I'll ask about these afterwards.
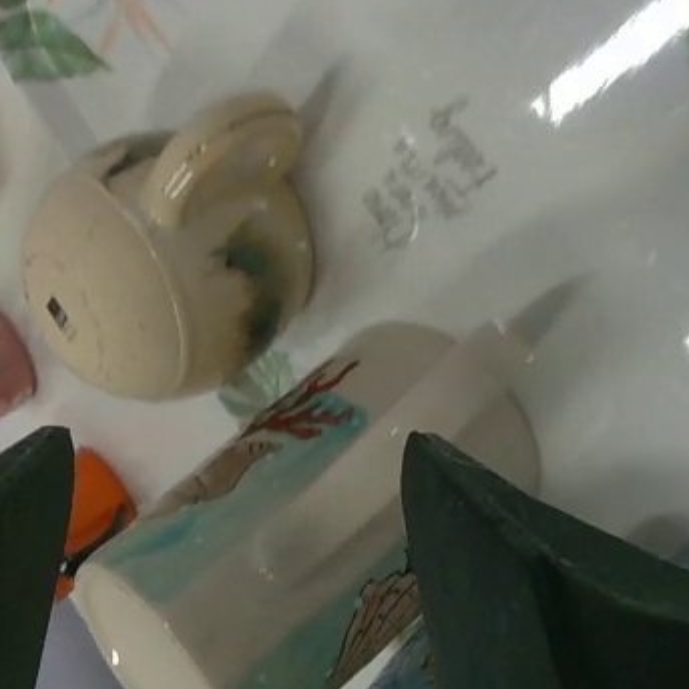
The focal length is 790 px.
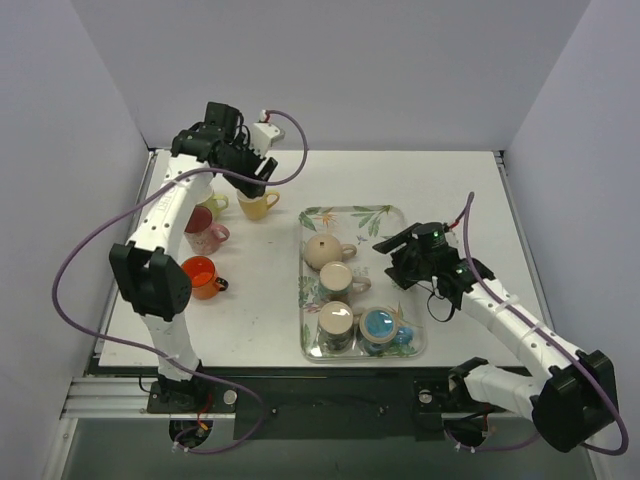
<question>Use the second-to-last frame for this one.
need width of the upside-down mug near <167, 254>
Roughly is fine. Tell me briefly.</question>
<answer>A gripper closing on the upside-down mug near <167, 254> needs an opening of about 11 centimetres.</answer>
